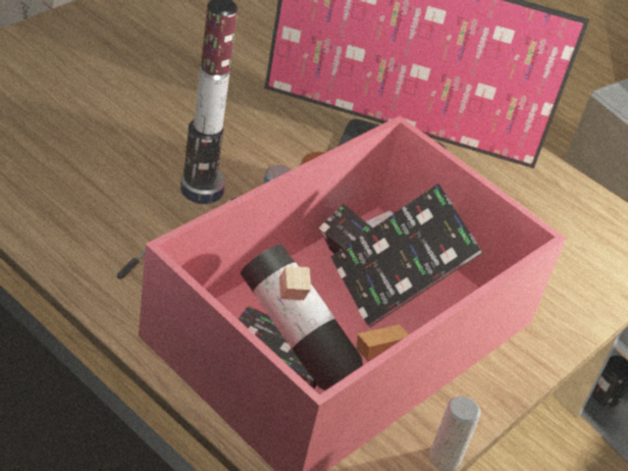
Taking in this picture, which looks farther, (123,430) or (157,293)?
(157,293)

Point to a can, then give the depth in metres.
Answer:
[210, 102], 2.139 metres

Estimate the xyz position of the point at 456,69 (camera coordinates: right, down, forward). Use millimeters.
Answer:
(277, -322, 2297)

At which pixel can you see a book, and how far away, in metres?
(405,255), 2.075 metres

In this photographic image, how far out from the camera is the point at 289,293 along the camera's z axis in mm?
1921

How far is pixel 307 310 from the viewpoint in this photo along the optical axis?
6.372ft

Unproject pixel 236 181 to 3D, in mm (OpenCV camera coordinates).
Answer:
(-153, -108, 2353)

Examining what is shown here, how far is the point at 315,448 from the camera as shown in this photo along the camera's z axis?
1789mm

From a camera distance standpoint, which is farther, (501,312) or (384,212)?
(384,212)

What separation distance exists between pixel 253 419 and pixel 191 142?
0.596m

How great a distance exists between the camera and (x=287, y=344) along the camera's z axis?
200.5 centimetres

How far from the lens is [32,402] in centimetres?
165.7

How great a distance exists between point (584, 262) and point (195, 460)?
107.5 cm

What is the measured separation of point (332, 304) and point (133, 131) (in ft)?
1.922

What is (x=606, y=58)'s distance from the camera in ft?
14.490

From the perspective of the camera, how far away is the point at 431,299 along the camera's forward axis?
2194 mm

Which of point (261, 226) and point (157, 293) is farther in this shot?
point (261, 226)

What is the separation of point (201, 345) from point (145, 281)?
14.7cm

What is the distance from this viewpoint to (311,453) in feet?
5.870
